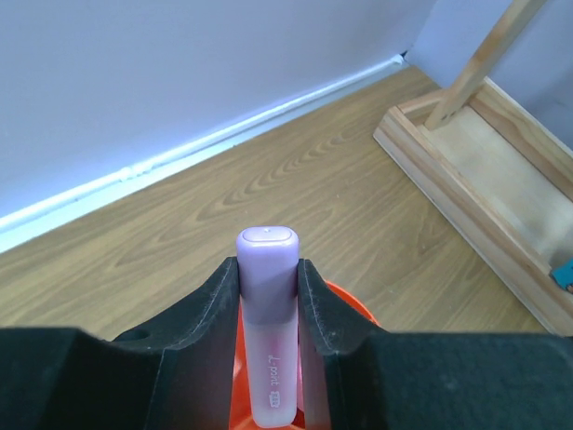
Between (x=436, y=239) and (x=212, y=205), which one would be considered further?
(x=436, y=239)

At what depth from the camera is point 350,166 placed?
48.4cm

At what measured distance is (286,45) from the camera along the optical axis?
44.0cm

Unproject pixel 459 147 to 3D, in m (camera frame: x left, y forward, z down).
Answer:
(-0.263, 0.551, -0.102)

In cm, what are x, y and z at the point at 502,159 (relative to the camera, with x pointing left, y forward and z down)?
(-33.4, 56.1, -8.6)

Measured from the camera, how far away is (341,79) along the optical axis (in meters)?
0.587

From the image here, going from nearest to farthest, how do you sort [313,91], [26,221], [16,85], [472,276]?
[16,85], [26,221], [472,276], [313,91]

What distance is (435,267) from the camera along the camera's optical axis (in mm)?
429

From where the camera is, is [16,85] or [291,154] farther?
[291,154]

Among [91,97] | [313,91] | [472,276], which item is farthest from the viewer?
[313,91]

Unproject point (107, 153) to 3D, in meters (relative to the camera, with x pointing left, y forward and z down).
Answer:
(0.185, 0.375, -0.064)

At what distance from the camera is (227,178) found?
1.398 ft

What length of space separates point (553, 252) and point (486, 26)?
362 mm

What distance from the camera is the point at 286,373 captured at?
6.60 inches

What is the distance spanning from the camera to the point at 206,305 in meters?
0.094

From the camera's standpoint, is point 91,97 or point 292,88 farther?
point 292,88

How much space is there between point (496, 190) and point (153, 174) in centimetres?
46.4

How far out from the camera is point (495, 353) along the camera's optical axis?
33mm

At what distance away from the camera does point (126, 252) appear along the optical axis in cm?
35.1

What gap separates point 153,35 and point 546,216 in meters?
0.550

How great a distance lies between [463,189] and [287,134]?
230 millimetres

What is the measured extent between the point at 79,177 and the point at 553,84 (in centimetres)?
67.2

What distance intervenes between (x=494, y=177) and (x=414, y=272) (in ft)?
0.756
